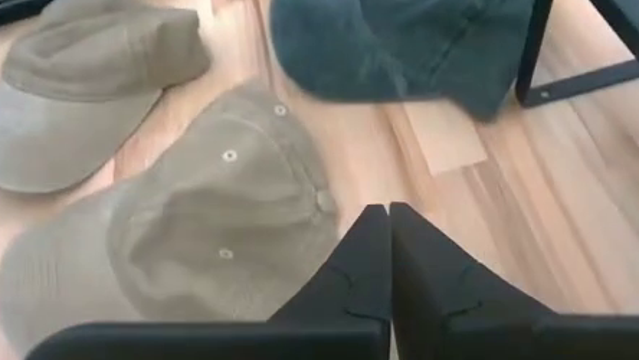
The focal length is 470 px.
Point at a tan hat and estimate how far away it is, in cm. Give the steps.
Pixel: (111, 48)
Edges: (26, 35), (122, 142)
Apparent size = sqrt((122 - 26)**2 + (142 - 35)**2) = 144 px
True size ~ 11.2 cm
Depth = focal length * true size / apparent size = 470 * 11.2 / 144 = 36.6 cm
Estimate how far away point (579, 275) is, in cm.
27.5
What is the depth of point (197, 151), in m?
0.278
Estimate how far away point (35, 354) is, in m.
0.035
